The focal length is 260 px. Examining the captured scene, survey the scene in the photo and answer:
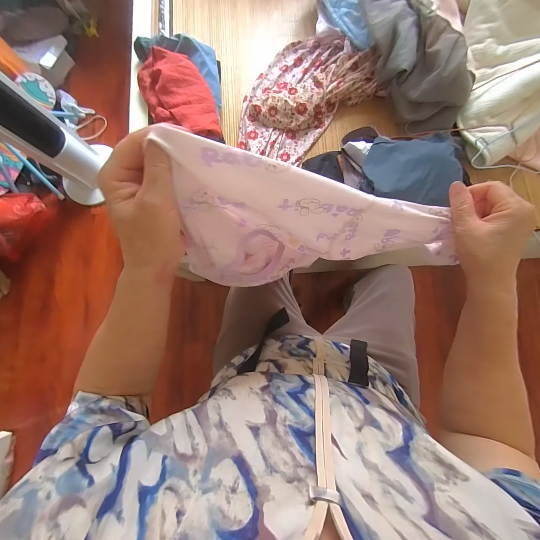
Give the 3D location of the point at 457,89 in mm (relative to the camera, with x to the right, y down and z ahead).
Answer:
(452, -436, 627)

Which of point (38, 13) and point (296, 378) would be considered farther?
point (38, 13)

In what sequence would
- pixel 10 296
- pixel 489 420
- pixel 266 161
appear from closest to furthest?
pixel 266 161
pixel 489 420
pixel 10 296

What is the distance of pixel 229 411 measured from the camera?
28.3cm

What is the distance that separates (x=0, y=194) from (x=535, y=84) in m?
1.861

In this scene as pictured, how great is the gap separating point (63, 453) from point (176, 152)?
0.254 m

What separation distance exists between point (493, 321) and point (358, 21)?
0.883 m

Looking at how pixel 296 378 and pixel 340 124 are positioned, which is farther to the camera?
pixel 340 124

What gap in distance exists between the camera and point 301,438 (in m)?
0.262

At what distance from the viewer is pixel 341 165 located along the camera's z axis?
67.3 cm

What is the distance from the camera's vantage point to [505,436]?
0.972 ft

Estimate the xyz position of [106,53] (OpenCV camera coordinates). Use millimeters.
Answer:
(-915, -1209, 1453)

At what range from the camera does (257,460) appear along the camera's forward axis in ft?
0.782

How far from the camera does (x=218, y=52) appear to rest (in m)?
0.805

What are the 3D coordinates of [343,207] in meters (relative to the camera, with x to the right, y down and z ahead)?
(0.080, -0.068, 0.280)

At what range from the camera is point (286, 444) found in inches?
10.18

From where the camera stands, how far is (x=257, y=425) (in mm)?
266

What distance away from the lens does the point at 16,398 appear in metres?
1.159

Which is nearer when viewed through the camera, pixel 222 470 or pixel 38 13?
pixel 222 470

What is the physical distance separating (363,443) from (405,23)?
34.29 inches

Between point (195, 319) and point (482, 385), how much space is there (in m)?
0.964

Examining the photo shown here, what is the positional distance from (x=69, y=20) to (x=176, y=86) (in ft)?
4.172

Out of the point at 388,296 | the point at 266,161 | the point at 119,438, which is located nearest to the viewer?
the point at 266,161
